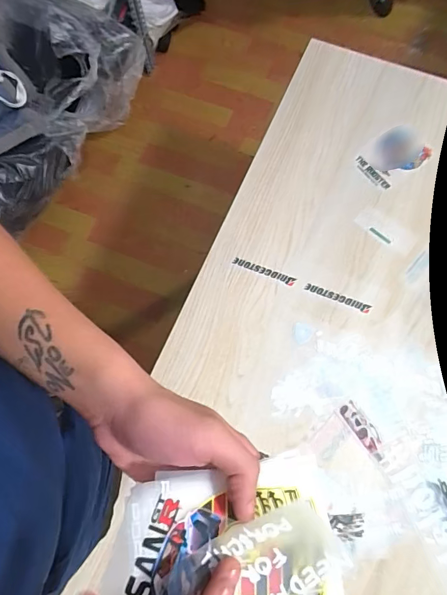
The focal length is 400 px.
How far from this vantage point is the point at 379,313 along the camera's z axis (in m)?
0.563

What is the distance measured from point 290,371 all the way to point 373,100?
0.460 metres

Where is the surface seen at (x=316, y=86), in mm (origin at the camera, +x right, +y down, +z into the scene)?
(155, -352, 661)

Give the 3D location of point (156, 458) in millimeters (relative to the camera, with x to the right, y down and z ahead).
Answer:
(-41, 97, 240)

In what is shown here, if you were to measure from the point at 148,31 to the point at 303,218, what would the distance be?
1.251 m

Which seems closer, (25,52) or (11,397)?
(11,397)

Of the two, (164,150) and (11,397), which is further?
(164,150)

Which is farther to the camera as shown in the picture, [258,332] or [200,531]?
[258,332]

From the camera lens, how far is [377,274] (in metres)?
0.579

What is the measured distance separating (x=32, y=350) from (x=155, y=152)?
1.370 meters

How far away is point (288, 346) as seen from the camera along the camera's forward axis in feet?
1.825

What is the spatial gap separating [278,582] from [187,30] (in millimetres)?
1819

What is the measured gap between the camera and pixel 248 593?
0.230 metres

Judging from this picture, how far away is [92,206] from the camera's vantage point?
1.472 meters

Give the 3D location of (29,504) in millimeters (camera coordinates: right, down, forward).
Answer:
(-128, 136, 261)

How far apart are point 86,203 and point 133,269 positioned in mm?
312

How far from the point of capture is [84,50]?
1.170m

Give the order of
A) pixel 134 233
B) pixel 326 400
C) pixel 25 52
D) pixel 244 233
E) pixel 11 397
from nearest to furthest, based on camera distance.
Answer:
pixel 11 397 < pixel 326 400 < pixel 244 233 < pixel 25 52 < pixel 134 233

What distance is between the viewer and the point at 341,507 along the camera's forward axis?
505 millimetres

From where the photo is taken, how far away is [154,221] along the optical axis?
1.464 m

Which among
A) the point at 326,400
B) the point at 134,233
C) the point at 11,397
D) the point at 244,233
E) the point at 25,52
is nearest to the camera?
the point at 11,397

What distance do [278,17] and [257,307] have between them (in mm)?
1446

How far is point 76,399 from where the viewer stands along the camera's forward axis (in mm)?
262
